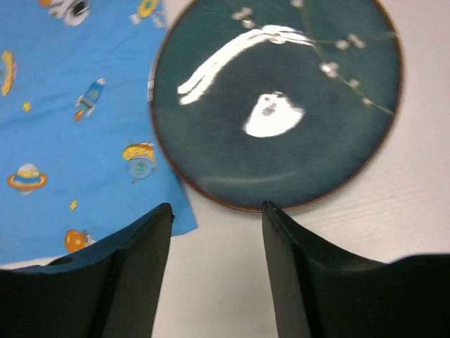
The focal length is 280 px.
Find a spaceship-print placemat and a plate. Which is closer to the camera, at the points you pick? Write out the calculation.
Spaceship-print placemat: at (85, 169), depth ≈ 31.1 cm
Plate: at (275, 95), depth ≈ 25.3 cm
Comparison: 25.3 < 31.1
Closer to the camera: plate
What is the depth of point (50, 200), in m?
0.322
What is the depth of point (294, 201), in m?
0.234
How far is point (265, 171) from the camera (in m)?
0.246
